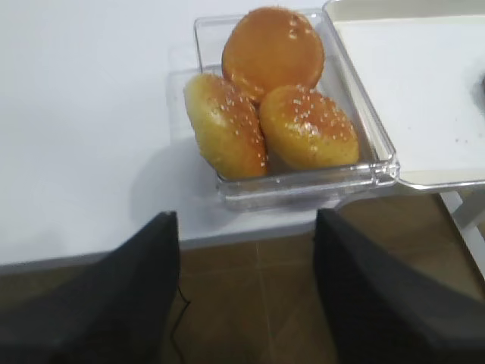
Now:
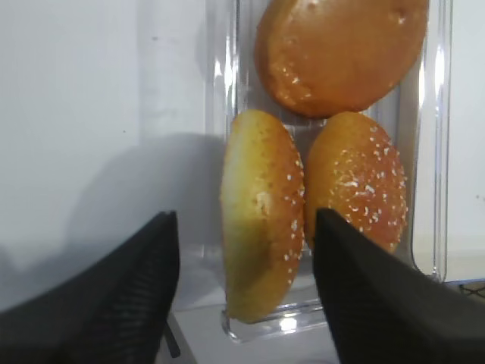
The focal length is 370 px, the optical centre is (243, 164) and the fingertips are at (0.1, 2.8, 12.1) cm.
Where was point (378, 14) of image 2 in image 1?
[280, 35]
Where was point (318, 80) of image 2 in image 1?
[264, 81]
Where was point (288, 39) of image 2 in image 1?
[234, 60]
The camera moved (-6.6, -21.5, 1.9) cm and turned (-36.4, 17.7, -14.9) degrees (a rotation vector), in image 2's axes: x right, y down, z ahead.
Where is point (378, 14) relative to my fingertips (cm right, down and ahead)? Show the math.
In image 1: (280, 35)
Lens distortion: small
Without the rotation = (280, 35) rotated by (36.4, -17.7, 14.9) degrees = (246, -364)
Shift in y = -364 - 14 = -378 px
Pixels from centre = -364 - 164 = -528 px
Depth = (focal length × move down - pixels from centre × move ahead) / shift = (370 × (-21.5) - (-528) × 1.9) / (-378) = (-7955 - (-1003.2)) / (-378) = -6951.8 / (-378) = 18.4 cm
Right of the camera = (x - centre x) × depth / focal length = (378 - 243) × 18.4 / 370 = 6.7 cm
Down from the camera = (y - centre y) × depth / focal length = (14 - 164) × 18.4 / 370 = -7.5 cm
From the fingertips = (right, down, depth) - fingertips = (6.7, -7.5, 18.4) - (0.1, 2.8, 12.1) = (6.6, -10.3, 6.3) cm
Is that point where the fingertips would close? no
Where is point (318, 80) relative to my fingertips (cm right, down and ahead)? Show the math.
In image 1: (264, 81)
Lens distortion: small
Without the rotation = (264, 81) rotated by (36.4, -17.7, 14.9) degrees = (201, -273)
Shift in y = -273 - 80 = -353 px
Pixels from centre = -273 - 164 = -437 px
Depth = (focal length × move down - pixels from centre × move ahead) / shift = (370 × (-21.5) - (-437) × 1.9) / (-353) = (-7955 - (-830.3)) / (-353) = -7124.7 / (-353) = 20.2 cm
Right of the camera = (x - centre x) × depth / focal length = (318 - 243) × 20.2 / 370 = 4.1 cm
Down from the camera = (y - centre y) × depth / focal length = (80 - 164) × 20.2 / 370 = -4.6 cm
From the fingertips = (right, down, depth) - fingertips = (4.1, -4.6, 20.2) - (0.1, 2.8, 12.1) = (4.0, -7.4, 8.1) cm
Is that point where the fingertips would close? no
